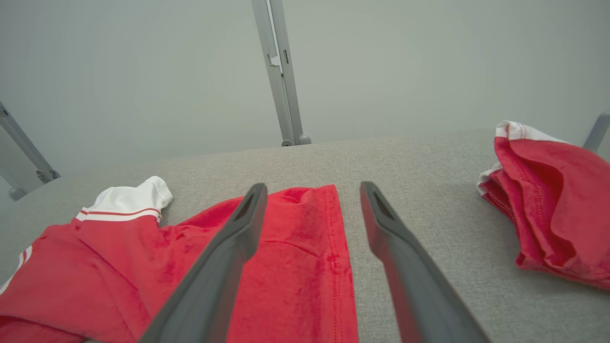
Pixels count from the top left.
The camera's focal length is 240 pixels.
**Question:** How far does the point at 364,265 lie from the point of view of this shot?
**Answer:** Roughly 8.8 in.

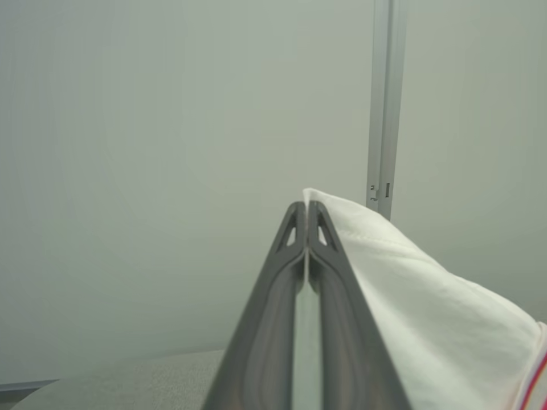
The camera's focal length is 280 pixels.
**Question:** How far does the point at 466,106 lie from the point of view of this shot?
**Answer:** Roughly 22.8 in.

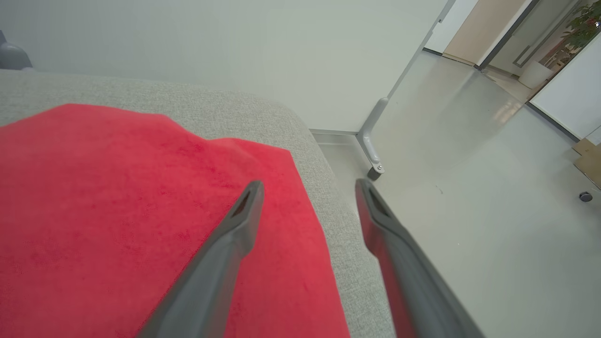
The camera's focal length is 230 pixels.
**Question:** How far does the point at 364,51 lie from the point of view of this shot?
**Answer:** Roughly 27.1 in.

